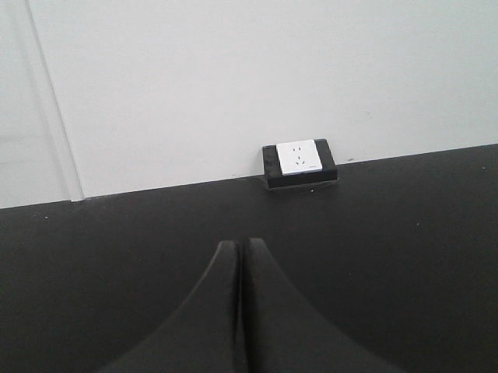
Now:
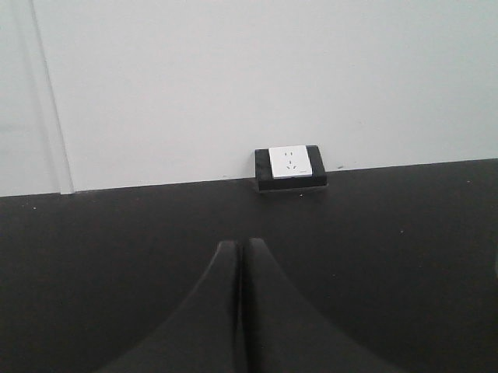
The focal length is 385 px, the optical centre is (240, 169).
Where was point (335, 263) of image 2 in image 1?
[350, 260]
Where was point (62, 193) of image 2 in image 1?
[73, 200]
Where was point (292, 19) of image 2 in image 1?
[293, 12]
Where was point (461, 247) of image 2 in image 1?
[479, 238]
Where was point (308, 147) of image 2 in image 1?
[316, 141]
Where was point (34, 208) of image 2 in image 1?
[46, 217]
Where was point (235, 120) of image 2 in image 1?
[241, 117]
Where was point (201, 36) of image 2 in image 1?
[202, 34]
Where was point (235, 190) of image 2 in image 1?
[244, 189]
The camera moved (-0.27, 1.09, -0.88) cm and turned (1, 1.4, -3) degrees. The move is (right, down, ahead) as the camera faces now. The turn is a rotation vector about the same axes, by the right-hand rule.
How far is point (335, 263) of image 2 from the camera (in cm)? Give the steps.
Same point in image 1: (350, 260)
Lens distortion: small
Corrected for the turn = (350, 260) rotated by (-1, -1.4, 3) degrees = (335, 272)
Disparity in y = 272 - 263 = 9 px, too small to triangulate
Depth ≈ 53.3 cm
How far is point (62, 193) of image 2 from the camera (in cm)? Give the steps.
Same point in image 1: (73, 200)
Lens distortion: small
Corrected for the turn = (73, 200) rotated by (-1, -1.4, 3) degrees = (60, 198)
Disparity in y = 198 - 193 = 5 px, too small to triangulate
Depth ≈ 86.3 cm
